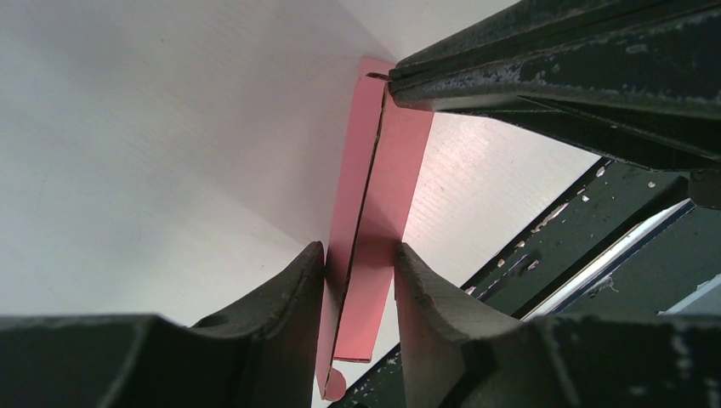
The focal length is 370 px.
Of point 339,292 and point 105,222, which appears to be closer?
point 339,292

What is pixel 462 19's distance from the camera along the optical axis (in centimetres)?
18.4

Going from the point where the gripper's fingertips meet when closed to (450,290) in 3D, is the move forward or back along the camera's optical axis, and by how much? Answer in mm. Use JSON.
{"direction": "back", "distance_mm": 55}

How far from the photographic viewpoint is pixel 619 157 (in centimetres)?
10.2

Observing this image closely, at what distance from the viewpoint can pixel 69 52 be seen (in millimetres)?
191

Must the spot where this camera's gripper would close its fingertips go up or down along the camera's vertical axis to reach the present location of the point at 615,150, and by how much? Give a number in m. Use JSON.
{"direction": "up", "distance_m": 0.033}

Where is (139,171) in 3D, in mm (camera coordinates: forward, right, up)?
(218, -134, 21)

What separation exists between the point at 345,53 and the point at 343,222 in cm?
10.3

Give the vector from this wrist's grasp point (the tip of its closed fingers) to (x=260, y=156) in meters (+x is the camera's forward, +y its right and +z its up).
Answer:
(0.065, -0.058, 0.046)

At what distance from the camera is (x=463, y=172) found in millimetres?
217

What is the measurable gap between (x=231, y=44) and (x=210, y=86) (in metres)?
0.025

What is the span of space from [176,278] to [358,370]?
0.151m

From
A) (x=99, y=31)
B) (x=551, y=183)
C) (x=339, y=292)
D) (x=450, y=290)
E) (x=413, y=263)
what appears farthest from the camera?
(x=551, y=183)

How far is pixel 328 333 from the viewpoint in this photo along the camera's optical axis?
0.142 meters

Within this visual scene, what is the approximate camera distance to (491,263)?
0.798 ft

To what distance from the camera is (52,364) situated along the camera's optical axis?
31 millimetres

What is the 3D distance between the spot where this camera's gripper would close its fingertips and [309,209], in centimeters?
8.6

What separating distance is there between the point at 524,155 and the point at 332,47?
0.124m

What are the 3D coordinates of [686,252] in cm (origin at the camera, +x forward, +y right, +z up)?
(23.2, 20.8, -3.0)

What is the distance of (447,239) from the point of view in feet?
0.774

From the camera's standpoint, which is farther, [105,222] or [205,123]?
[105,222]

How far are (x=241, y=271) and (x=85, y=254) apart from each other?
105mm

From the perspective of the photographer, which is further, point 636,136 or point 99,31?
point 99,31

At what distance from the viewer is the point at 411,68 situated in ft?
0.325

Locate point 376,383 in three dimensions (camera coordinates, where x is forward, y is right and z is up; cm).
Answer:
(28.8, 1.1, -14.1)

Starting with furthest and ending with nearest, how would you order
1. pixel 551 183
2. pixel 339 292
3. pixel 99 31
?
pixel 551 183 > pixel 99 31 > pixel 339 292

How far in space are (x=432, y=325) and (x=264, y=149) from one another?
170 mm
